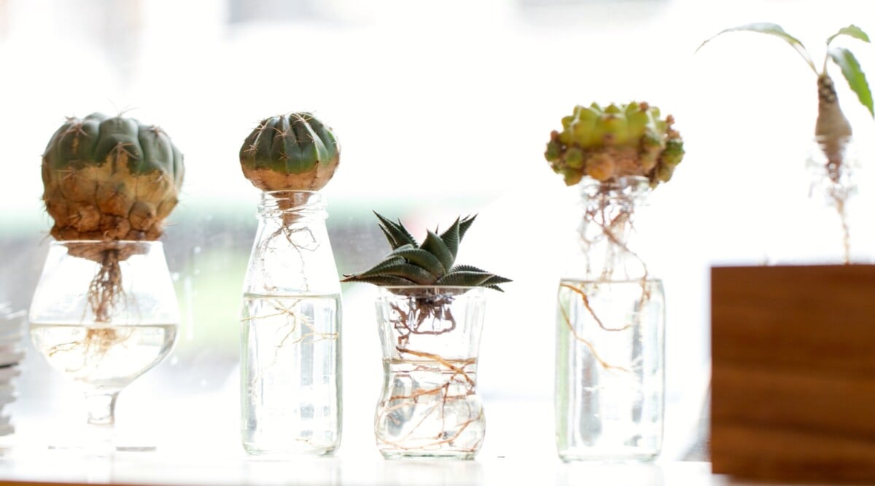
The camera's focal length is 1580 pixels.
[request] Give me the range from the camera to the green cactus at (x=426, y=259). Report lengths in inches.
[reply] Somewhere near 32.5 in.
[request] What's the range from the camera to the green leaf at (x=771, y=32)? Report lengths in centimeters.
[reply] 82.4 cm or so.
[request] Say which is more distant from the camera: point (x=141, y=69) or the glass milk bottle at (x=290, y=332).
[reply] Point (x=141, y=69) is further.
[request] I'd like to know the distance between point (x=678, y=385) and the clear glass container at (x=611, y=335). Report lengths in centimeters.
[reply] They're about 18.5 cm apart.
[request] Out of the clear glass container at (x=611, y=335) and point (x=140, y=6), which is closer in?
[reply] The clear glass container at (x=611, y=335) sits closer.
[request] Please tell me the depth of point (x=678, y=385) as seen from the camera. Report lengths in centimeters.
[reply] That's 97.1 cm.
